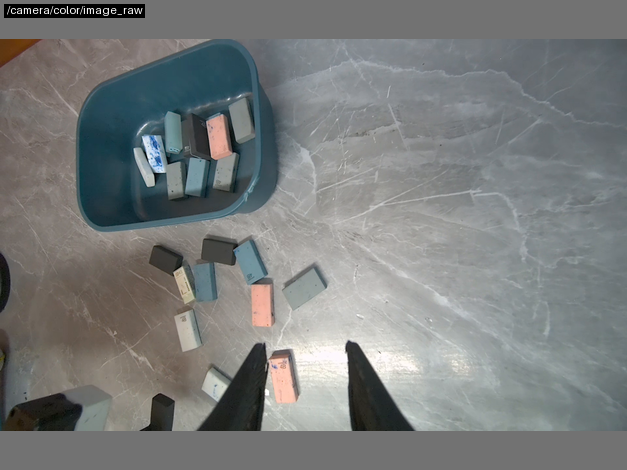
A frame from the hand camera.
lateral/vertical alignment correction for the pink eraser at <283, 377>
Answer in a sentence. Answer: Correction is 2.6 cm to the left and 15.6 cm down.
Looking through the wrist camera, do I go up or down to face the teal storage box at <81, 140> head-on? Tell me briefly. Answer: Needs to go up.
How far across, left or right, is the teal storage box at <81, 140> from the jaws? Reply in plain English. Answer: Roughly 27.5 cm to the left for the teal storage box at <81, 140>.
